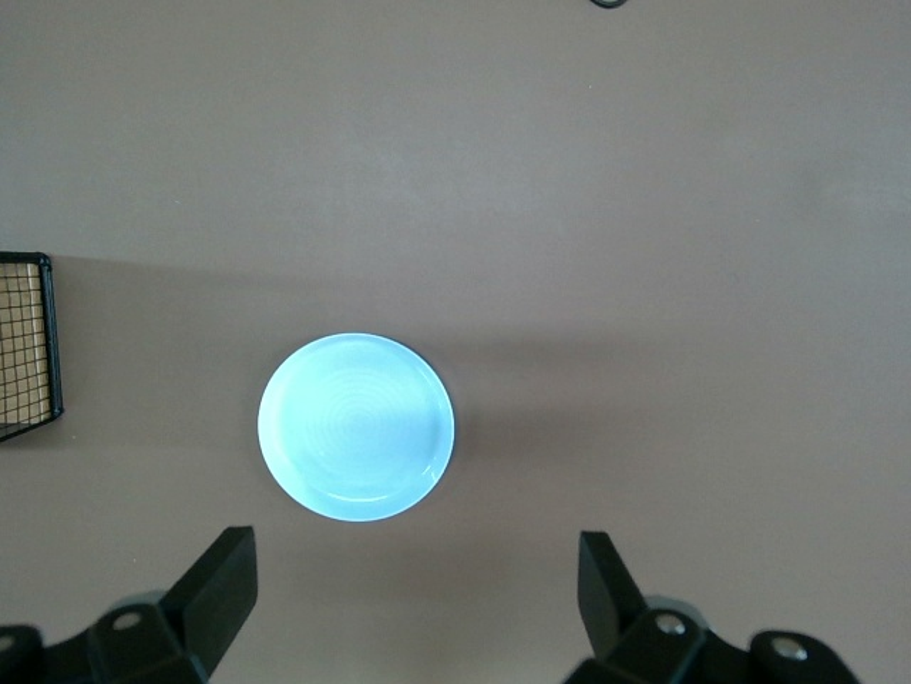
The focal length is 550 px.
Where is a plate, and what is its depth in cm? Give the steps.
Location: (356, 409)
Edges: (258, 427), (453, 427)
Size in pixels = 453 - 258 = 195 px
True size ≈ 18.8 cm
Distance = focal length × true size / size in pixels = 550 × 18.8 / 195 = 53.0 cm
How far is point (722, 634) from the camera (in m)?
0.582
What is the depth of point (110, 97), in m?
0.489
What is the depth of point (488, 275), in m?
0.519
